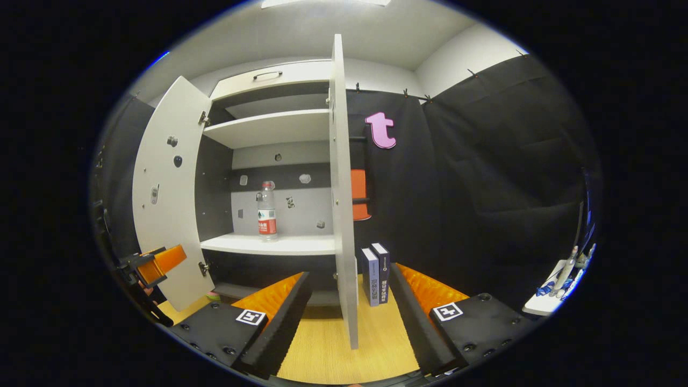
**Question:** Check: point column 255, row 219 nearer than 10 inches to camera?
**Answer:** no

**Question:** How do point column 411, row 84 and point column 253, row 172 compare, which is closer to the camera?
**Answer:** point column 253, row 172

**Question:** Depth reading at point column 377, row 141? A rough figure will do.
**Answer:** 37 inches

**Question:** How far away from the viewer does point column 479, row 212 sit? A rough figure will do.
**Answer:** 30 inches

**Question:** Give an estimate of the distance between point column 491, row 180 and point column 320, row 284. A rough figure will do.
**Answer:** 41 inches

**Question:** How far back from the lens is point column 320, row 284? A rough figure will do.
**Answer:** 25 inches

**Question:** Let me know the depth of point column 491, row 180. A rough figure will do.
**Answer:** 27 inches

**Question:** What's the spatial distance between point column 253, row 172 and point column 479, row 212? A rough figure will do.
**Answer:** 47 inches

